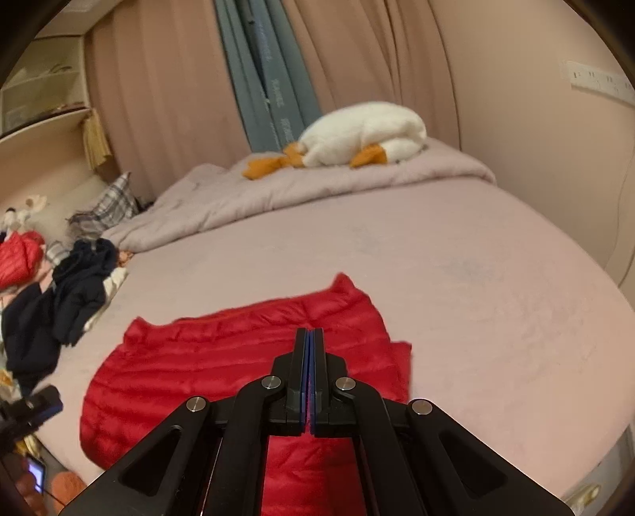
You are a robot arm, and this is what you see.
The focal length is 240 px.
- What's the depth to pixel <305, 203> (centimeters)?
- ~74.5 cm
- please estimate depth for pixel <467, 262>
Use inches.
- ~14.4 in
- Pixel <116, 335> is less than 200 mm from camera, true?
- No
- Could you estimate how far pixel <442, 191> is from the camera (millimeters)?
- ~606 mm
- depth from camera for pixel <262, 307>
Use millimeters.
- ~299 mm
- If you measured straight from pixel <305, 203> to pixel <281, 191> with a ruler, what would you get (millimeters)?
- ~87 mm
